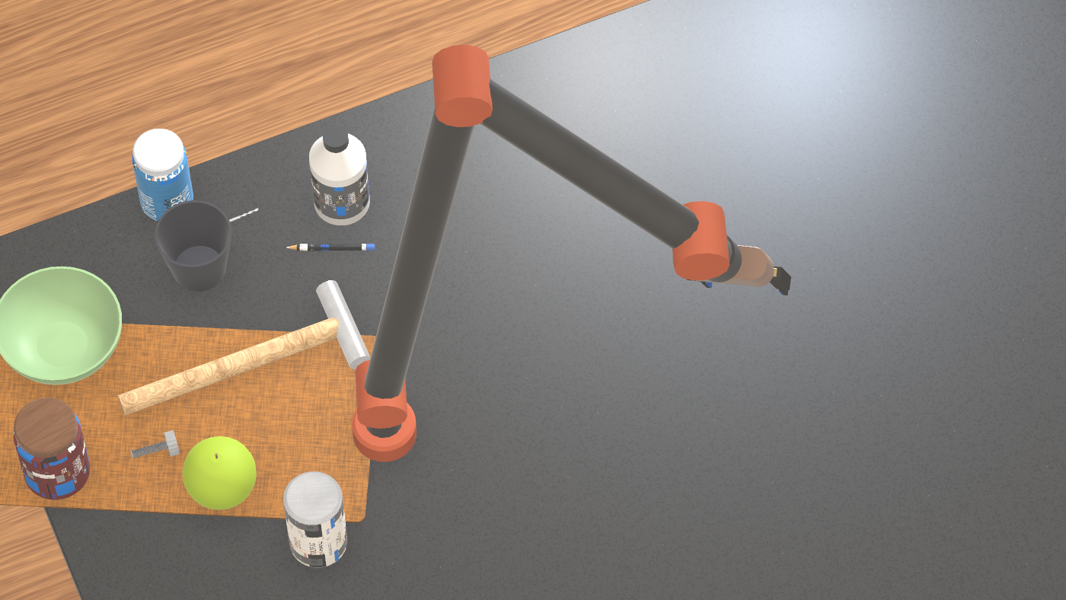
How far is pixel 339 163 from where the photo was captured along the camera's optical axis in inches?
174.52

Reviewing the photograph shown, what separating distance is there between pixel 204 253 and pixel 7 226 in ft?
2.693

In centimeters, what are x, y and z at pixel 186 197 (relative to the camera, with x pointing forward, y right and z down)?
(450.9, -41.4, -12.2)

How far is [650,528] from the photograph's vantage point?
4.338 m

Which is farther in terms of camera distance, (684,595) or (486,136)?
(486,136)

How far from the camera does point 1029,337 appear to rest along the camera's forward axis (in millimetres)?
4455

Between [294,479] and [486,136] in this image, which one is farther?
[486,136]

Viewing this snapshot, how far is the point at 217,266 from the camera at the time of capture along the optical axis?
174.85 inches

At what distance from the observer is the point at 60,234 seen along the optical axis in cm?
453.1

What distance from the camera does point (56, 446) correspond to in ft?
13.959

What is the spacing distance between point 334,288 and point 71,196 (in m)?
0.926

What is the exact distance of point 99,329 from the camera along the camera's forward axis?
14.612 feet

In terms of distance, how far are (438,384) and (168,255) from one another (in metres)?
0.358

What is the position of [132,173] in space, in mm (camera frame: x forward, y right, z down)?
(5298, -562, -177)

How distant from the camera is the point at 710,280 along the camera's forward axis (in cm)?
396.1

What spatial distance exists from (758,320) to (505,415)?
1.062ft
